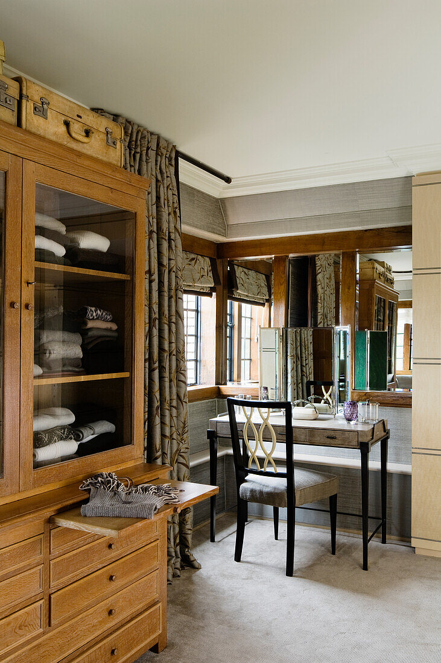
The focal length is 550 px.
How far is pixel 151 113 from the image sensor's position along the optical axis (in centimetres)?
295

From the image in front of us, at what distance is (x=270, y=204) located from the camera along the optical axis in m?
4.23

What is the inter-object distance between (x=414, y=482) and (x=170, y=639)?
183 centimetres

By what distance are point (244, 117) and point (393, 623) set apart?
269 cm

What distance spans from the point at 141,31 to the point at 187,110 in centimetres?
75

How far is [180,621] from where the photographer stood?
268cm

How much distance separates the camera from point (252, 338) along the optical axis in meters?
4.72

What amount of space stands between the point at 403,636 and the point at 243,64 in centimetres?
270

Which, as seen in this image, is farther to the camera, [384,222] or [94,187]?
[384,222]

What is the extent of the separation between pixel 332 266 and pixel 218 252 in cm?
97

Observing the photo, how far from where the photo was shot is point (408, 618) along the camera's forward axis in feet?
8.95

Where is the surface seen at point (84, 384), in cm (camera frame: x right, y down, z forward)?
(-53, 20, 213)

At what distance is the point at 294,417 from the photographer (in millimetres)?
3861

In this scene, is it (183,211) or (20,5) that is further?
(183,211)

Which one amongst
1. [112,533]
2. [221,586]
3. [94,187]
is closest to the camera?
[112,533]

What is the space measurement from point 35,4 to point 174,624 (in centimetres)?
272

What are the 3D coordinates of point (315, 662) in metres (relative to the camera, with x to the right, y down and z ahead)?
(0.41, 1.42, 2.35)

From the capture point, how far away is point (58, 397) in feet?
6.55

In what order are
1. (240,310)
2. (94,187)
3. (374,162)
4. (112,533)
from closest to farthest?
1. (112,533)
2. (94,187)
3. (374,162)
4. (240,310)

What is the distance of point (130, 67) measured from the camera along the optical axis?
2441 mm

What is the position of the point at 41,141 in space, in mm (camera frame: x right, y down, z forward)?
(-612, -648, 1873)

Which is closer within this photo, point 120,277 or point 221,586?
point 120,277

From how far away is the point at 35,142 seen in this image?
1.85 meters
